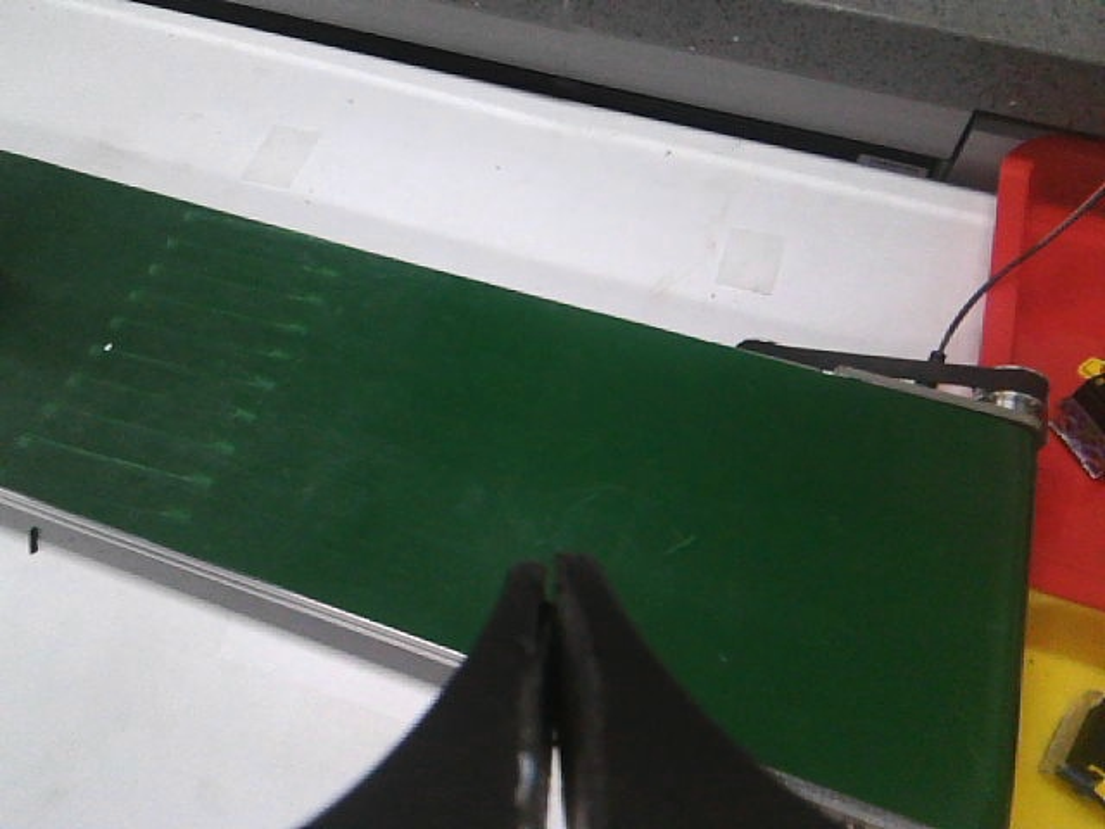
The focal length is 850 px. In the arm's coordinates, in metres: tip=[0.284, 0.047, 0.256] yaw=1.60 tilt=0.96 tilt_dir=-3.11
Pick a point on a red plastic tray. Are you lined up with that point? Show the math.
Red plastic tray: at (1045, 315)
Spot straight below the gripper: (577, 819)
Gap right in the image: about 0.236 m
Gap up in the image: about 0.228 m
Image right, in the arm's axes = (cos(yaw), sin(yaw)) = (cos(1.60), sin(1.60)) = (-0.029, 1.000)
Image up, in the arm's axes = (-sin(yaw), cos(yaw)) = (-1.000, -0.029)
Move = gap right * image right + gap up * image up = 0.236 * (-0.029, 1.000) + 0.228 * (-1.000, -0.029) = (-0.235, 0.229) m
Target = tip + move = (0.284, 0.047) + (-0.235, 0.229) = (0.049, 0.276) m
Length of the move = sqrt((-0.235)^2 + 0.229^2) = 0.328 m
Lined up (within 0.02 m)? 0.328 >= 0.02, so no
